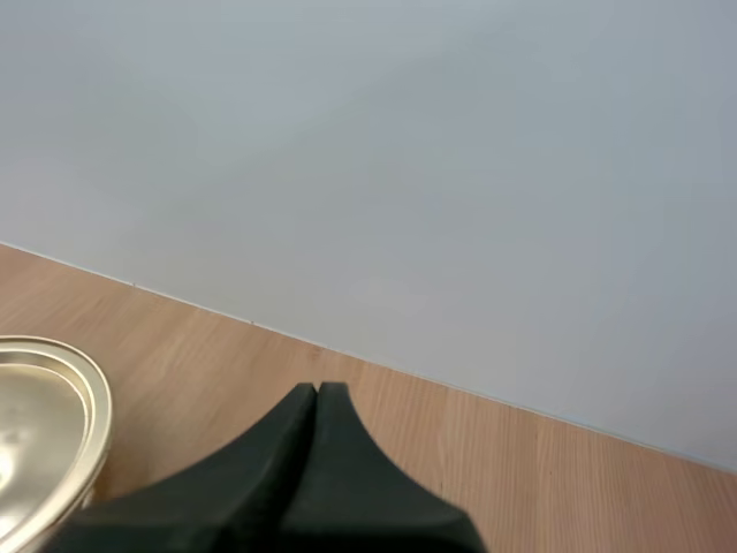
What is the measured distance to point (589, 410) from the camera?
1.286ft

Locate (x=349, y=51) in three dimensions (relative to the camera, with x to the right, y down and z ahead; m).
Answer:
(-0.013, -0.138, 0.266)

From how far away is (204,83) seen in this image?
306 mm

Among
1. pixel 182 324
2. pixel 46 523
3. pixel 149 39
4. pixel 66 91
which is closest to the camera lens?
pixel 46 523

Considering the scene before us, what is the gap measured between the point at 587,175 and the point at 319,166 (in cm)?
17.8

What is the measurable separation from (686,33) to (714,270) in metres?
0.148

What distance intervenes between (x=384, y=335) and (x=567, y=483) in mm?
194

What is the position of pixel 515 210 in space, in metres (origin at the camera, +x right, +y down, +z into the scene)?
(0.096, -0.048, 0.299)

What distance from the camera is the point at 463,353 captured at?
39.3 centimetres

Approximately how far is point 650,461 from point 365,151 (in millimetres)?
358

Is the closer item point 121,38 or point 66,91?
point 121,38

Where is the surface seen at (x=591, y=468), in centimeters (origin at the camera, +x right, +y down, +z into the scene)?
(18.6, 15.8, 37.4)

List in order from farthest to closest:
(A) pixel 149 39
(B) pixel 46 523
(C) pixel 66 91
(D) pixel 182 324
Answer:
(D) pixel 182 324 → (C) pixel 66 91 → (A) pixel 149 39 → (B) pixel 46 523

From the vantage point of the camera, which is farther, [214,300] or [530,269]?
[214,300]

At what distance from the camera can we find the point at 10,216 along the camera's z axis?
46.7 cm

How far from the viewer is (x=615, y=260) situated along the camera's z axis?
0.300 meters

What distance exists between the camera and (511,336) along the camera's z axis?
366mm

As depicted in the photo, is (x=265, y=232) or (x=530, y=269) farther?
(x=265, y=232)

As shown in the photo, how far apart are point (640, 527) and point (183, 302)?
0.454m

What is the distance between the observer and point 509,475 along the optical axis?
360 millimetres

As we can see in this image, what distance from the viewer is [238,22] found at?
273 millimetres

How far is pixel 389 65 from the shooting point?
26.5 cm

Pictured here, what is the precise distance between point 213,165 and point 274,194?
0.053m
